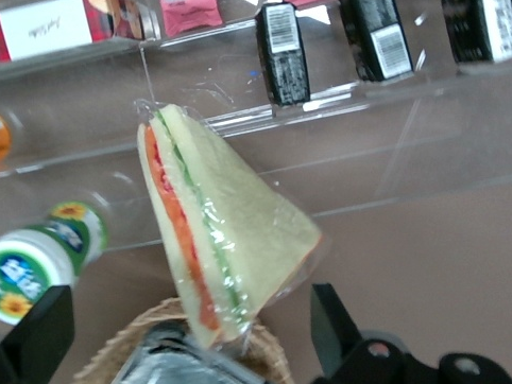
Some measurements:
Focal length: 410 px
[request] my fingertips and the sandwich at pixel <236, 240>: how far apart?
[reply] 2.8 inches
